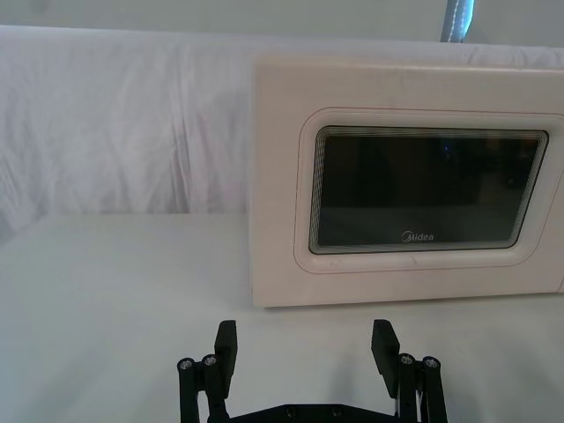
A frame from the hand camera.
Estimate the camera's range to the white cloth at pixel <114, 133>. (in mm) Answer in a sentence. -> It's 623 mm away.
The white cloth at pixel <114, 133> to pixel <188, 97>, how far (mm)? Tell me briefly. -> 148 mm
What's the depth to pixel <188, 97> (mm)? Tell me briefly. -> 620 mm.
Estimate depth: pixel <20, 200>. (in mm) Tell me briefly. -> Depth: 639 mm.
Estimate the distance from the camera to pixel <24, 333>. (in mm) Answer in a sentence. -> Its depth is about 339 mm.
